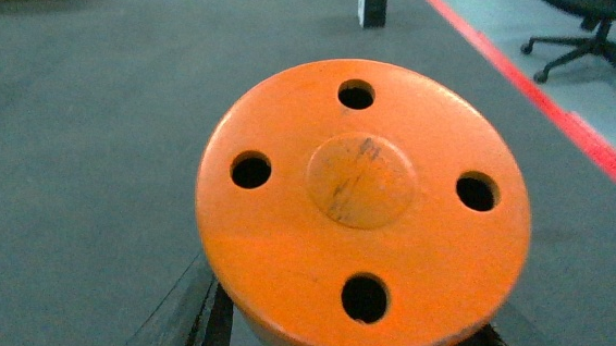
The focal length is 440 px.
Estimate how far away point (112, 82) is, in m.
0.668
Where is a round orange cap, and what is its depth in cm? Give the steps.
Position in the image: (361, 210)
Edge pixels: (219, 282), (502, 141)
Size in the image = √((502 − 219)² + (282 − 141)²) = 316 px
Real size ≈ 4.9 cm
Depth = focal length × real size / size in the image = 440 × 4.9 / 316 = 6.8 cm
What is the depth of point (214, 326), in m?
0.075
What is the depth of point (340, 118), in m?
0.068
